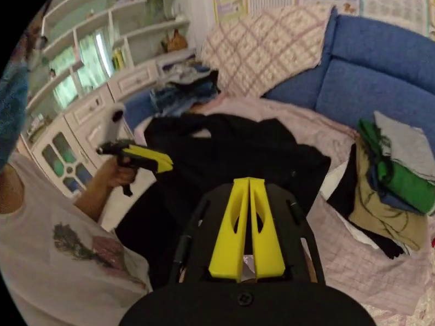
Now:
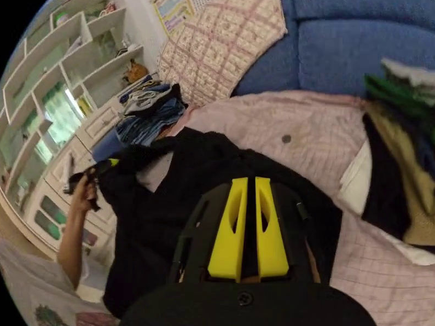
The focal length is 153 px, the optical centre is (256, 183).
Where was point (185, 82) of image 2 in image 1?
[225, 72]
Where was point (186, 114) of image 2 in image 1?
[218, 98]
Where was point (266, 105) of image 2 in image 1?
[286, 114]
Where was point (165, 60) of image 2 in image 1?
[211, 45]
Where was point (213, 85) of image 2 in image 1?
[248, 83]
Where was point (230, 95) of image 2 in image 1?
[260, 97]
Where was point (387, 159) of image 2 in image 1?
[352, 173]
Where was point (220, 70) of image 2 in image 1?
[258, 74]
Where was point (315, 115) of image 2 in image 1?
[319, 134]
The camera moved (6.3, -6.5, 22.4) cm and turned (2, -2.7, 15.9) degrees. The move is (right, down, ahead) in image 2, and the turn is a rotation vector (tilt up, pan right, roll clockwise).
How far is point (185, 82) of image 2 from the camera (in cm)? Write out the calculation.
Match in image 1: (225, 72)
Lens distortion: too large to triangulate
Depth by eye ~ 93.7 cm
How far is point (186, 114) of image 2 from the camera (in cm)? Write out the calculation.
Match in image 1: (218, 98)
Lens distortion: too large to triangulate
Depth by eye ~ 100.7 cm
